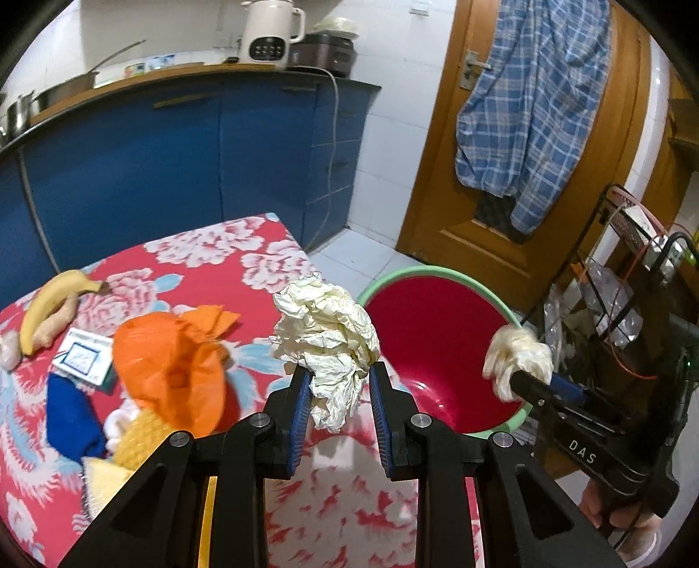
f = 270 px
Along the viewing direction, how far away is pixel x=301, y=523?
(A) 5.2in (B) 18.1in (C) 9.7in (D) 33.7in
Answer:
(A)
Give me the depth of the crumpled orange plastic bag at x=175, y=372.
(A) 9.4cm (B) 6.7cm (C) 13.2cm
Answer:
(C)
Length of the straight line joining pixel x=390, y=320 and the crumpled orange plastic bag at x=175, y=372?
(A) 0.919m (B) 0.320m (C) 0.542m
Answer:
(B)
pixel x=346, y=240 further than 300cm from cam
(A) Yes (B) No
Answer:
(B)
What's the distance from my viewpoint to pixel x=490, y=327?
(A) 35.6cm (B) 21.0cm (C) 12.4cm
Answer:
(A)
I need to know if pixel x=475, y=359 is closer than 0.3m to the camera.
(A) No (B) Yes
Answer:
(A)
